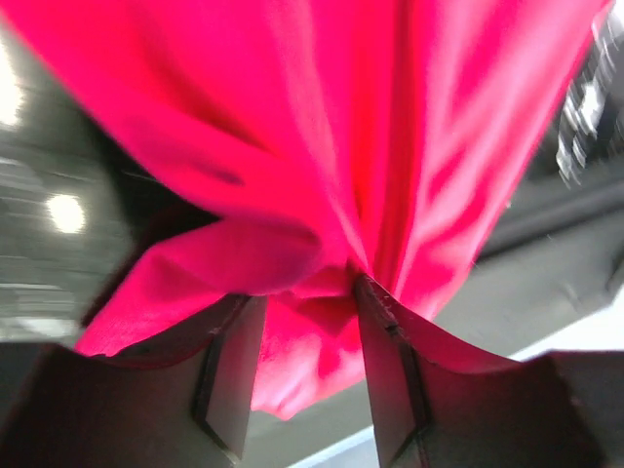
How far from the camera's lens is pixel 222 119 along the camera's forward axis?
10.3 centimetres

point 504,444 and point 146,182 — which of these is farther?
point 146,182

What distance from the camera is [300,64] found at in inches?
4.09

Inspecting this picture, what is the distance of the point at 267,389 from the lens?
15.5cm

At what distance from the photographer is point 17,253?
0.347ft

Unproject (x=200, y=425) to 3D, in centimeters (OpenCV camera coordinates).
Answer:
(-2.1, 3.5, 7.0)

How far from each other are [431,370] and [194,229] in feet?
0.28

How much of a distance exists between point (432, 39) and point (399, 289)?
9.0 cm

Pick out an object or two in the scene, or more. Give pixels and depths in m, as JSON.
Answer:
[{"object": "cloth", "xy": [322, 117], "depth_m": 0.115}]

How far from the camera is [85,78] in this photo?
88 mm

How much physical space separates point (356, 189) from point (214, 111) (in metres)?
0.05

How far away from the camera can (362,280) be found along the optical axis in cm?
14.1

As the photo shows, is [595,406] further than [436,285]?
No

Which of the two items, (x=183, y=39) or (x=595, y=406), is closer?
(x=595, y=406)

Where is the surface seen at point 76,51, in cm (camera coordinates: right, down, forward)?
(-5.4, -4.2, 8.5)

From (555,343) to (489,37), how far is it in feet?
1.00

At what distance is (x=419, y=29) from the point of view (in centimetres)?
11.0

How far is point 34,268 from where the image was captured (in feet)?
0.36
